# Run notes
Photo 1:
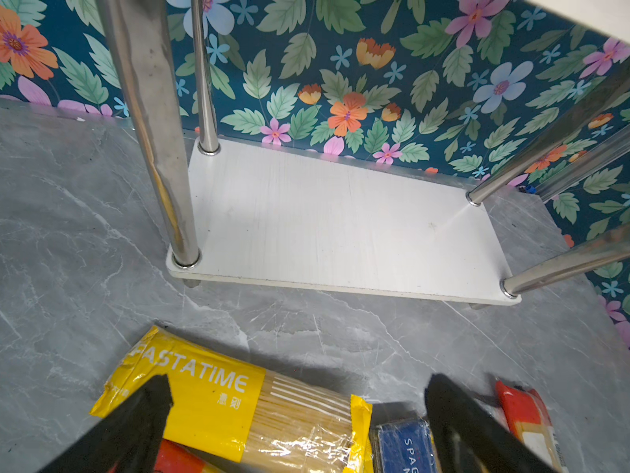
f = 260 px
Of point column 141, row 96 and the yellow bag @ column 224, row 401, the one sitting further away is the yellow bag @ column 224, row 401.
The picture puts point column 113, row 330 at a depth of 28.7 cm.
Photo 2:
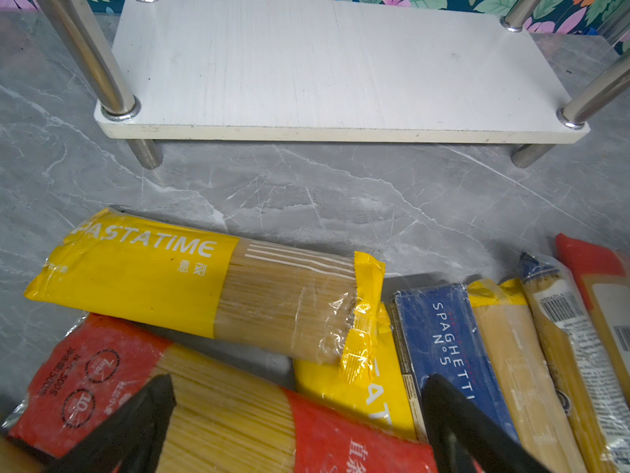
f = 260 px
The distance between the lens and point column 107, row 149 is 27.3 cm.
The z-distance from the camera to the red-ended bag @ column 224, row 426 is 16.6 cm.
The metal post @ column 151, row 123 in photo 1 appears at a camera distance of 13.7 cm.
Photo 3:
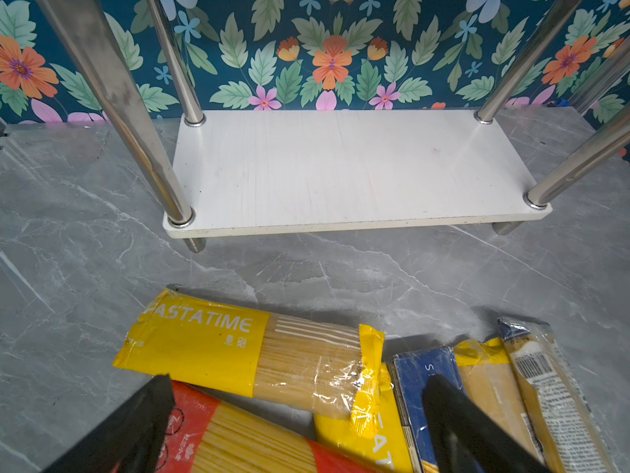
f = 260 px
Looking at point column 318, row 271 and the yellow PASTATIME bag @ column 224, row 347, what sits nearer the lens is the yellow PASTATIME bag @ column 224, row 347.
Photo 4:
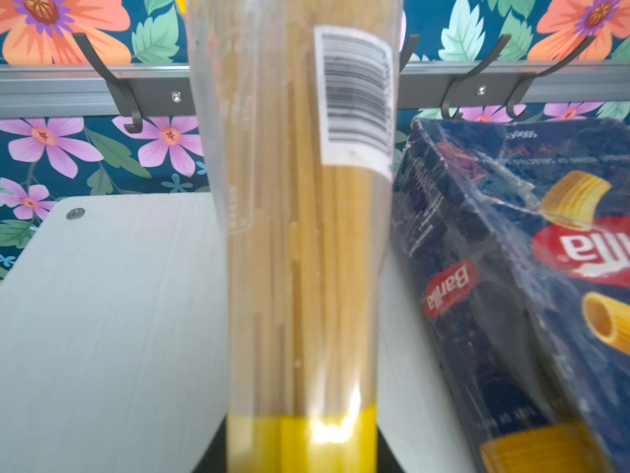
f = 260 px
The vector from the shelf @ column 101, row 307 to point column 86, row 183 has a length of 24.4 cm.
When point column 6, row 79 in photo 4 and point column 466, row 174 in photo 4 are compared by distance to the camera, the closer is point column 466, row 174 in photo 4.
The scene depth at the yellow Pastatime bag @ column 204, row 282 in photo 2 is 19.5 cm.
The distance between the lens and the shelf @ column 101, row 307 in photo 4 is 14.9 cm.
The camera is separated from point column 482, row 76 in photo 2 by 31.7 cm.
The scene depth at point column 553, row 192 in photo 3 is 34.7 cm.
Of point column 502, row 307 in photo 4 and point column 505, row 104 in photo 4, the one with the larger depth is point column 505, row 104 in photo 4.
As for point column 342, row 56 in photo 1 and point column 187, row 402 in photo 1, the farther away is point column 342, row 56 in photo 1.
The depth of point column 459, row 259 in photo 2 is 29.3 cm.
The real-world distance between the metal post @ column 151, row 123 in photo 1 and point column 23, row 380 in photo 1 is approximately 29.8 cm.
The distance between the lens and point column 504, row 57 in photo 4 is 29.4 cm.
